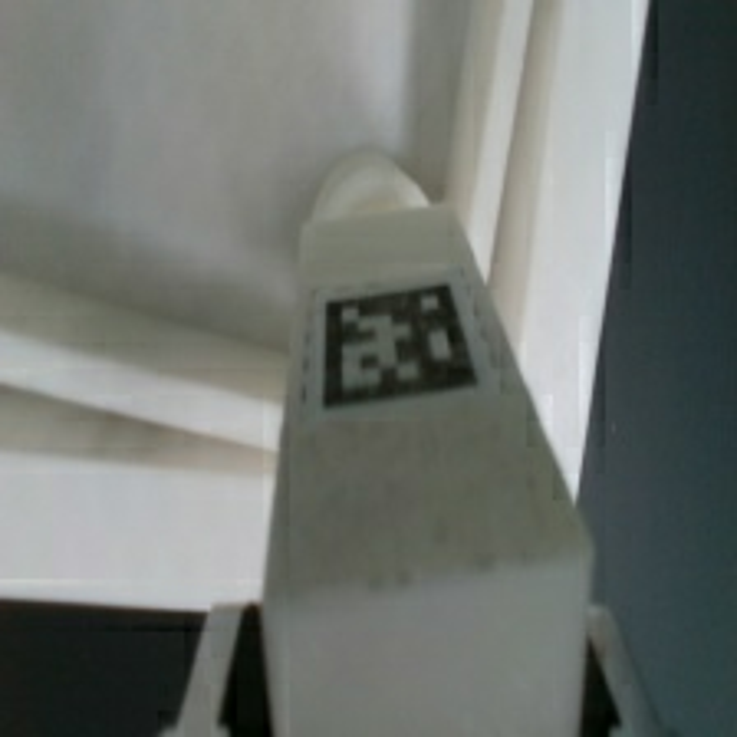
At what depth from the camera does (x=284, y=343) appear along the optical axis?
14.3cm

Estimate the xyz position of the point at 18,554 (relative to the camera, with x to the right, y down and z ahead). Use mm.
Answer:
(-80, 24, 118)

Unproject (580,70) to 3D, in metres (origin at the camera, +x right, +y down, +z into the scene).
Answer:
(0.046, -0.037, 0.117)

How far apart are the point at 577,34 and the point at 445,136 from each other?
36 millimetres

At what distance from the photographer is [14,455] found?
114 mm

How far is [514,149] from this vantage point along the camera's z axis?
0.118 meters

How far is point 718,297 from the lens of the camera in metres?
0.162

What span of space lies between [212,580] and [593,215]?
0.103 meters

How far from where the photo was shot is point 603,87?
11.8 cm

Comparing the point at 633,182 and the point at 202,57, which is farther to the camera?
the point at 633,182

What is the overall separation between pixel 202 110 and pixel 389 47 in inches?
1.92

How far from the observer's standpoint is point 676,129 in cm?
15.2

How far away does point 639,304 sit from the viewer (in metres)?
0.159

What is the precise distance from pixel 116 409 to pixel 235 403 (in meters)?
0.026

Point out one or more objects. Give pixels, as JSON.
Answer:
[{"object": "leg", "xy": [412, 462]}]

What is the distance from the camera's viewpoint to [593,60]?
0.117 m

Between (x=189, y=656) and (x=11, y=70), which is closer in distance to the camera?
(x=11, y=70)
